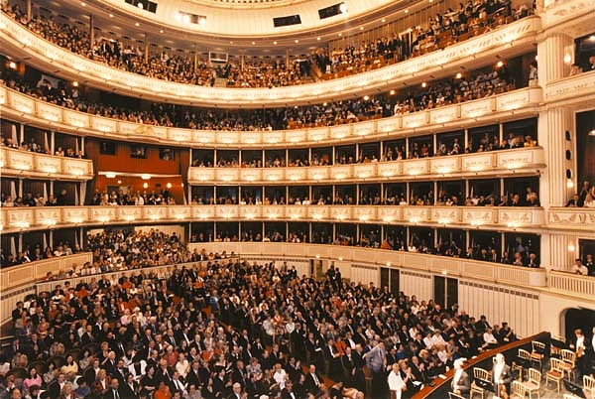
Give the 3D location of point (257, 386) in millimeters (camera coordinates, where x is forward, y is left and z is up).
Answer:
(9984, 974, -4531)

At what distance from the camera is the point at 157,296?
16047 millimetres

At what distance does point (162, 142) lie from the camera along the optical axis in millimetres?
23875

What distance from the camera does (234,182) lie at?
25547 millimetres

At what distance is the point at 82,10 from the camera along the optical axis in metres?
21.4

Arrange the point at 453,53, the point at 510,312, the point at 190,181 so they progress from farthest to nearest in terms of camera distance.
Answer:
1. the point at 190,181
2. the point at 453,53
3. the point at 510,312

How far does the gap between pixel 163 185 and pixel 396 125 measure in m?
15.4

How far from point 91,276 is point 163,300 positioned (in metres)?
4.26

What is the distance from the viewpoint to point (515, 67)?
1738cm

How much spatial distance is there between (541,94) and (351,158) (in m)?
10.6

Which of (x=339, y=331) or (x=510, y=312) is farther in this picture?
(x=510, y=312)

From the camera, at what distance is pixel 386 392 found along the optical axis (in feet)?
34.6

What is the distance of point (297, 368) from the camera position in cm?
1052

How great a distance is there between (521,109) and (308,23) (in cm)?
1535

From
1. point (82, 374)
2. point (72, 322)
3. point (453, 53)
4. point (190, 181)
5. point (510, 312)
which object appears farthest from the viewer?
point (190, 181)

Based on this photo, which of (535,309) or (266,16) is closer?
(535,309)

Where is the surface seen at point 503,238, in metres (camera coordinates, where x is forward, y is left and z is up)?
(16.75, -8.37, -1.59)

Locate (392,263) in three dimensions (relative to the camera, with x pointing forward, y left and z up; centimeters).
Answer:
(2031, -467, -315)

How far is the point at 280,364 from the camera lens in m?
10.4

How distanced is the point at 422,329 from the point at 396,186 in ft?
34.6

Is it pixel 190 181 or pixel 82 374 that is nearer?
pixel 82 374

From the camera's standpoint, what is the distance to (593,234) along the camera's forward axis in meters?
12.6

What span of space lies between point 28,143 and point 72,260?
5486mm
